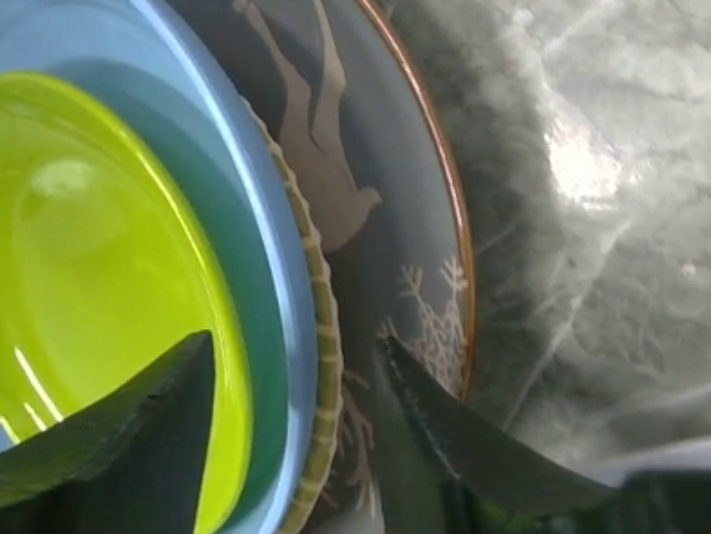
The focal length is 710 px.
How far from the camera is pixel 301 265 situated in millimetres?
153

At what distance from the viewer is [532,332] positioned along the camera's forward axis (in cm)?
17.5

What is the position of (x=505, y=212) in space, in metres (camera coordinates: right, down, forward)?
(0.036, -0.013, 0.172)

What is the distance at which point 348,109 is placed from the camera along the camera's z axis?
175 millimetres

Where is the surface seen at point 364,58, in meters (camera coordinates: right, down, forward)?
(0.002, -0.048, 0.163)

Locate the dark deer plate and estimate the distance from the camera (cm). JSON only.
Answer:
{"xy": [355, 160], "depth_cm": 17.9}

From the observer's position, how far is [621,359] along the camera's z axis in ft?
0.537

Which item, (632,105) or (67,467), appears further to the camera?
(632,105)

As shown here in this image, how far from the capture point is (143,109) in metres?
0.181

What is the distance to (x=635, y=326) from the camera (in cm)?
16.0

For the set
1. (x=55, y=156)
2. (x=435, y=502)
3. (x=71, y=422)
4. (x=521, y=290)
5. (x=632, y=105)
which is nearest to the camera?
(x=435, y=502)

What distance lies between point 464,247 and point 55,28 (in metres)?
0.131

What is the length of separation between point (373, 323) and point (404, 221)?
0.101 ft

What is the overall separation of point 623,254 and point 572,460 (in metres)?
0.053

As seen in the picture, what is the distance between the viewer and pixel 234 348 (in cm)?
16.7

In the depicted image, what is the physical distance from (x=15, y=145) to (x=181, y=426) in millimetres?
135

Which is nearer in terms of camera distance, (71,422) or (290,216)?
(71,422)

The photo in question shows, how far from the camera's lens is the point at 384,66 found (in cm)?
15.8
